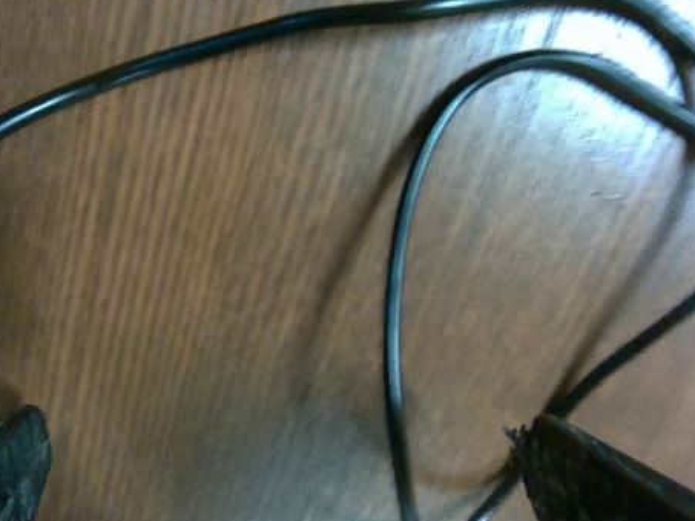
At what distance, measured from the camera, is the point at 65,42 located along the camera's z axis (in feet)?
0.283

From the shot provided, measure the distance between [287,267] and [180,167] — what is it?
0.030 meters

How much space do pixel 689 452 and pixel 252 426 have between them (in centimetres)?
11.9

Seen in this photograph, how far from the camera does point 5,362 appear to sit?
99mm

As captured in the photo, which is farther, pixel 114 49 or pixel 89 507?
pixel 89 507

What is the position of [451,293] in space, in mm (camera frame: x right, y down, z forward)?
(23, 7, 116)

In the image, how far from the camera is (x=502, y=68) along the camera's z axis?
4.04 inches

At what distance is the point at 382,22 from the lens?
0.314ft

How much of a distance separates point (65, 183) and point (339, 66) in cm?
5.9

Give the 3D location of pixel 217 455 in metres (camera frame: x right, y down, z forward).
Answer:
(-0.031, 0.046, 0.116)

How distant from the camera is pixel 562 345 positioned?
0.126 meters

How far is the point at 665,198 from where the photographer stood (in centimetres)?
12.0

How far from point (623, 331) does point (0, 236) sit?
0.142 meters

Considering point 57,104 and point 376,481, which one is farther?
point 376,481

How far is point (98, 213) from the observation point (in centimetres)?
9.5

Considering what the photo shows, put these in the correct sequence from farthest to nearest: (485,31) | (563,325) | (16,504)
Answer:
(563,325)
(485,31)
(16,504)

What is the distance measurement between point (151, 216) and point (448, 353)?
0.074 meters

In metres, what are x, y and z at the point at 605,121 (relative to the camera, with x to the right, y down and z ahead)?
(0.054, -0.030, 0.112)

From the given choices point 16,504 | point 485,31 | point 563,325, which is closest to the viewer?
point 16,504

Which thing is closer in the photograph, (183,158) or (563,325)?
(183,158)

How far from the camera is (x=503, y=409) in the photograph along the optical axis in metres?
0.128

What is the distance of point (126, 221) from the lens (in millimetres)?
97
